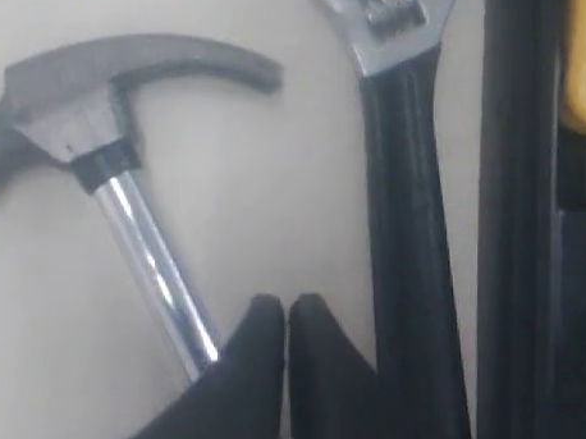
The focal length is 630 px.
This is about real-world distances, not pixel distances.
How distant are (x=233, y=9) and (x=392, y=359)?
0.358 ft

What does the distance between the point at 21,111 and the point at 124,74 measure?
0.027m

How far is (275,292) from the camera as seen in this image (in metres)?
0.180

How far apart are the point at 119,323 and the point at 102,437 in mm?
31

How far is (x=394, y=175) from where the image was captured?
17.8 centimetres

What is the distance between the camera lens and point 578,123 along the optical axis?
161mm

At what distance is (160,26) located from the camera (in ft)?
0.574

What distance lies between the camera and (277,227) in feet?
0.595

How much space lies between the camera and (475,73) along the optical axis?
0.185 m

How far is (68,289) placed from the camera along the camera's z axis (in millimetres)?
175

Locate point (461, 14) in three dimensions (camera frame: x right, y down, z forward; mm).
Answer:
(50, -60, 184)

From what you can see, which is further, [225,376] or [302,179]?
[302,179]

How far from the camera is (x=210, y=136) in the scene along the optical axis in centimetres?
17.9

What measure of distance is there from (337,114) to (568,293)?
0.258 feet

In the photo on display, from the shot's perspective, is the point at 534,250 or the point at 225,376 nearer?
the point at 225,376

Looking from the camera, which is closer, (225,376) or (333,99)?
(225,376)

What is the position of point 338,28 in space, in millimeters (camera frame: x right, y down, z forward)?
(13, -55, 180)

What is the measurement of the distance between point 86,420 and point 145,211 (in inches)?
2.35

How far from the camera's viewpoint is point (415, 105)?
178 mm

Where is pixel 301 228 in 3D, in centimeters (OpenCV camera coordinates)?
(0.2, 0.3, 18.3)

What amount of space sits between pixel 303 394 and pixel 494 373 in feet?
0.347
